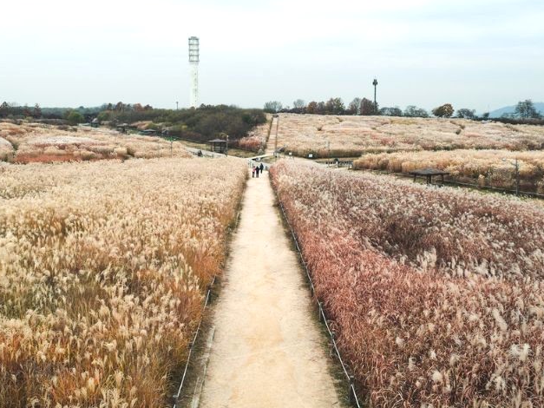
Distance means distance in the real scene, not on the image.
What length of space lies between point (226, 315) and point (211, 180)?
52.2ft

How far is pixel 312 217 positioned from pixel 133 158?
40610mm

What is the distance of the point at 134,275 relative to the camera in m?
8.86

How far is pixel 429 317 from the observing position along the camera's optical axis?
7.20 meters

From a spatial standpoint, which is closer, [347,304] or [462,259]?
[347,304]

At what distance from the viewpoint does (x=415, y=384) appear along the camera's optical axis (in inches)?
224

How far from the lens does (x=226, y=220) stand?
16848 millimetres

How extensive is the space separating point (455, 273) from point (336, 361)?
3.75 m

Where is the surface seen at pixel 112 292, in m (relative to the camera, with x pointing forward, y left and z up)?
(7.02, 2.76, -1.53)

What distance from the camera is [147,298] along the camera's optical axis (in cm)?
735

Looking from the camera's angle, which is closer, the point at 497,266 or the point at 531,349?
the point at 531,349

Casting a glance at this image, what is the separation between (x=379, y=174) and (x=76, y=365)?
38.1m

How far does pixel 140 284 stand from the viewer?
8.54 metres

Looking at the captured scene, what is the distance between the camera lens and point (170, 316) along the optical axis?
691 centimetres

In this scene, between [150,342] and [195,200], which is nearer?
[150,342]

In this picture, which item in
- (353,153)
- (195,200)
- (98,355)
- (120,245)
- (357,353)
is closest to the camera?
(98,355)

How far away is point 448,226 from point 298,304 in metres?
7.07

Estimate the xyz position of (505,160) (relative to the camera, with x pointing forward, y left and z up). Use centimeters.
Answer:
(3467, -2020, 382)

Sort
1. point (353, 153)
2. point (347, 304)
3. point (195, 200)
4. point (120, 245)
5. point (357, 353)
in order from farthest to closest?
point (353, 153)
point (195, 200)
point (120, 245)
point (347, 304)
point (357, 353)

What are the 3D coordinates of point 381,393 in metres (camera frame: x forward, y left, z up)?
(5.71, -1.51, -2.61)

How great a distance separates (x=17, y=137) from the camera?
6137 cm

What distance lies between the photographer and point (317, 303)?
9.52 metres

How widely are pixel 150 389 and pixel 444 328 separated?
15.3 ft
